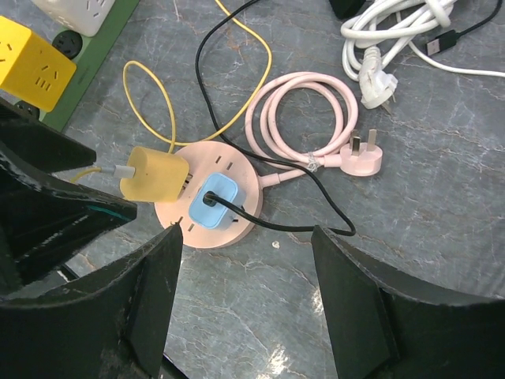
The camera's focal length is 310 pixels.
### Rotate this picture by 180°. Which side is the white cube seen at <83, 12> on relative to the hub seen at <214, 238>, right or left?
right

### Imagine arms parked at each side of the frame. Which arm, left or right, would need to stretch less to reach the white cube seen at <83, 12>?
left

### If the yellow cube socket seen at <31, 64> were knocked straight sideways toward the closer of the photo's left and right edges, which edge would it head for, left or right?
left

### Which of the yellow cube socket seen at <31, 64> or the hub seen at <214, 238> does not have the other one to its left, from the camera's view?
the yellow cube socket

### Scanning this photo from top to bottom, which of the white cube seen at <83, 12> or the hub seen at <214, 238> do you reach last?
the hub

